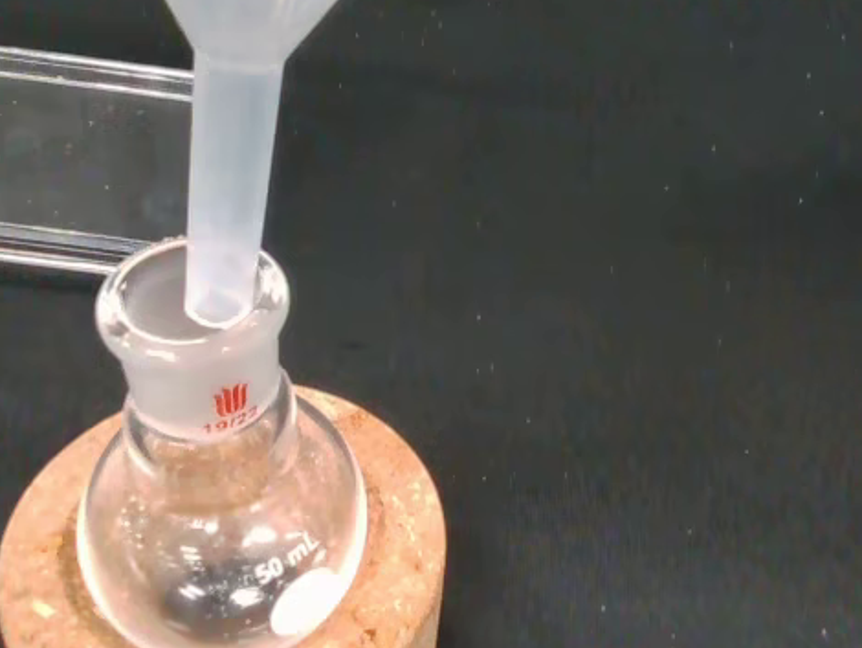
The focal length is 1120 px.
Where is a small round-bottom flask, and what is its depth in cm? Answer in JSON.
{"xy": [222, 511], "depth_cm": 18.3}
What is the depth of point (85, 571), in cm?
19.3
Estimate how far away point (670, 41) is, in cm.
45.3
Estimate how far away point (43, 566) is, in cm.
19.6
